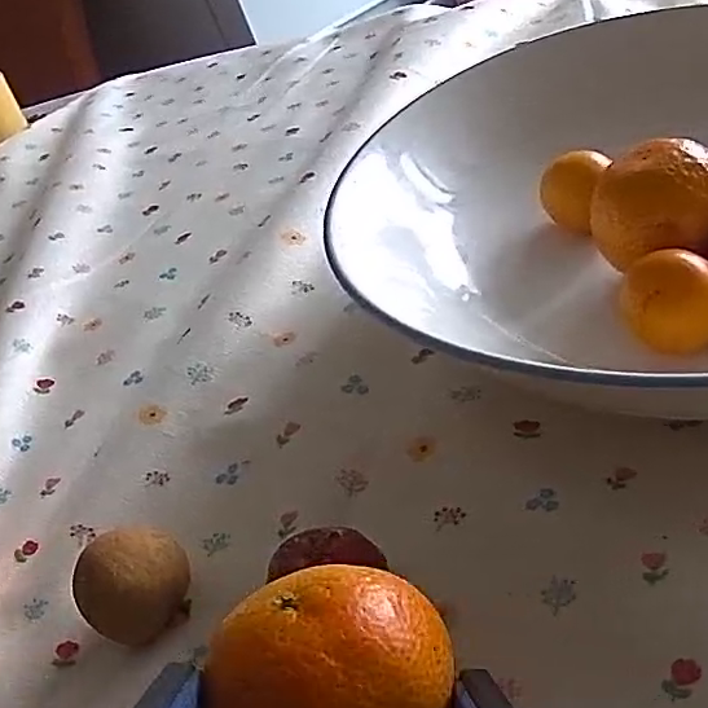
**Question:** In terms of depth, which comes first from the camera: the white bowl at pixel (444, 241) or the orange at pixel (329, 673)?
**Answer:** The orange is in front.

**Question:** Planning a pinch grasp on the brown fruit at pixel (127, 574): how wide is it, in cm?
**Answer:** It measures about 3 cm.

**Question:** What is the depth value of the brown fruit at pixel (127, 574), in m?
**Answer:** It's about 0.21 m away.

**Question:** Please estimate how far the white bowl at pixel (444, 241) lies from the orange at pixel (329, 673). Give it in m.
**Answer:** About 0.17 m.

